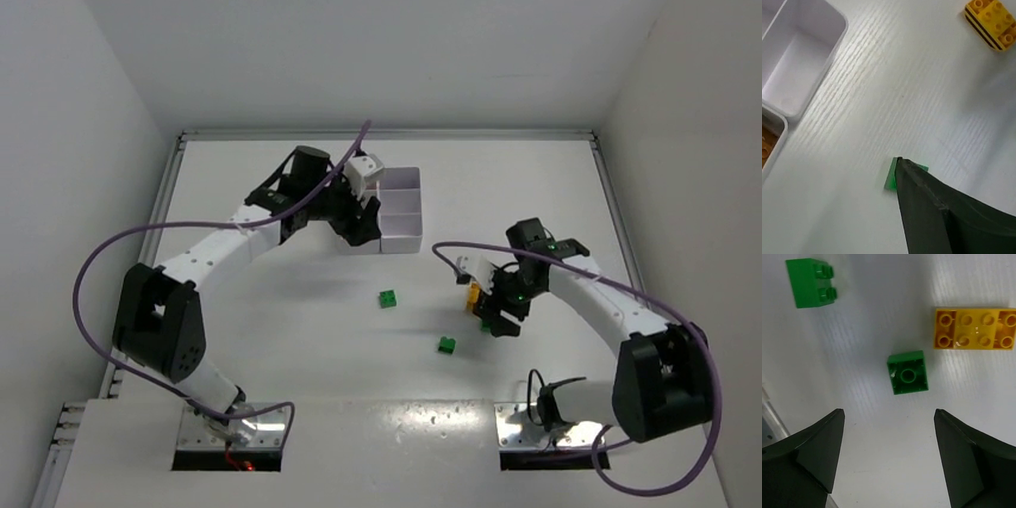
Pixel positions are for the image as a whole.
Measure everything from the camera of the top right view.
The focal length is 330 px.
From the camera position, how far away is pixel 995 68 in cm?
37.1

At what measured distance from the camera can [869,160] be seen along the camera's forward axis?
32.4 centimetres

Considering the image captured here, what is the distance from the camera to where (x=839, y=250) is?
1.009 feet

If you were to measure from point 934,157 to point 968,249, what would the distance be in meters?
0.27

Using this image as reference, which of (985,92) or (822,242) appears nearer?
(822,242)

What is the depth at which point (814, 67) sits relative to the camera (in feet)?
1.04

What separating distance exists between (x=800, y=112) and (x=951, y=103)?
15.7cm

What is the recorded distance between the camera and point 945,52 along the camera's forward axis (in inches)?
14.05

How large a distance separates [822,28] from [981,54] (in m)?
0.18

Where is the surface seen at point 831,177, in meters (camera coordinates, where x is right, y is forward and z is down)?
(-0.056, 0.312, 0.049)

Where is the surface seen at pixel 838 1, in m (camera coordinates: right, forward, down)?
(-0.052, 0.331, -0.130)

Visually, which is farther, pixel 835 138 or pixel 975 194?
pixel 975 194

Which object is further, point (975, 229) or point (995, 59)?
point (995, 59)

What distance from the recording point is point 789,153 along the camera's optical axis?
0.30m

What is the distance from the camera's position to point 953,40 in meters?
0.36

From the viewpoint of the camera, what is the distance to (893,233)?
1.061 ft

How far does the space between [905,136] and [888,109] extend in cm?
3.3
